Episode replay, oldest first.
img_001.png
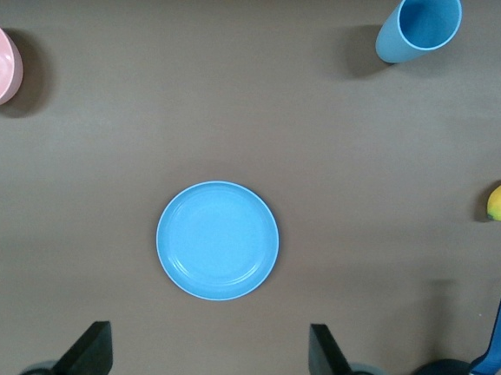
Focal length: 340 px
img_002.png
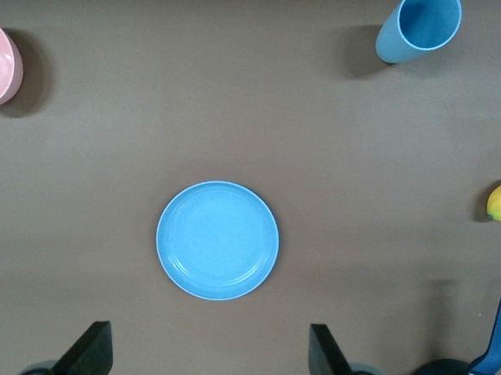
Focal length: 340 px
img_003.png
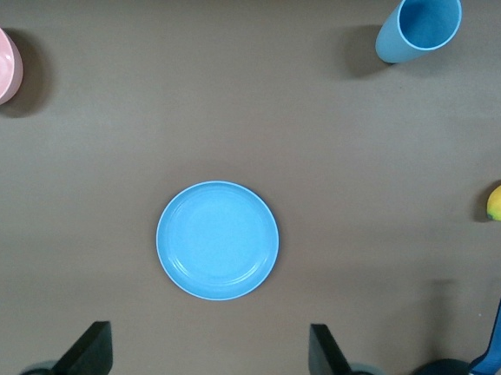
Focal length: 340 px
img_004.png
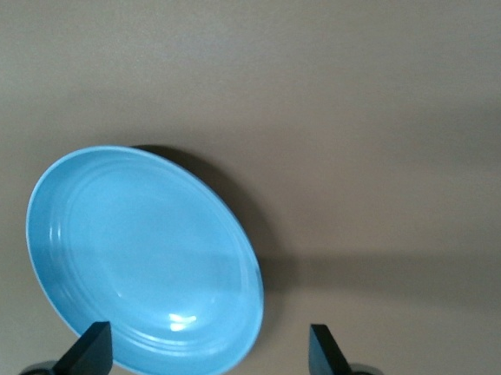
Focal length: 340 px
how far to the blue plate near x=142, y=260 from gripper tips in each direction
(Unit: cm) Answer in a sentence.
The hand-frame displacement from the fingertips to the blue plate near x=142, y=260 is 6 cm to the left, 1 cm up and 11 cm forward.
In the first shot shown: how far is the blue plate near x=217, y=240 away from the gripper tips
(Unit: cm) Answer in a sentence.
The blue plate near x=217, y=240 is located 40 cm from the end effector's fingertips.
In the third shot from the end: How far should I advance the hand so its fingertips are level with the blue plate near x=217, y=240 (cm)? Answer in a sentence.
Along where the gripper points, the separation between its tips and the blue plate near x=217, y=240 is 40 cm.
